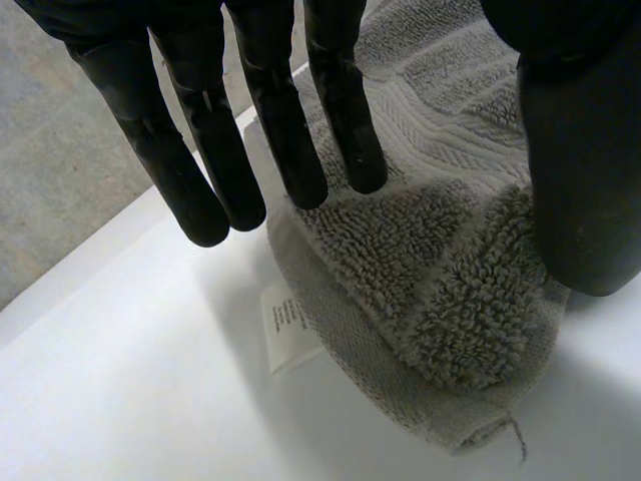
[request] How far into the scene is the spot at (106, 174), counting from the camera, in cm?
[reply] 46.1
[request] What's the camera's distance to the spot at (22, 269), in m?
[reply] 0.450
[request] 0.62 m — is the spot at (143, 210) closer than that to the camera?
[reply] Yep
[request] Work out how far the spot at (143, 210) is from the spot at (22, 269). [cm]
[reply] 16.3
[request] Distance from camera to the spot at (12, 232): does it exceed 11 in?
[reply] Yep
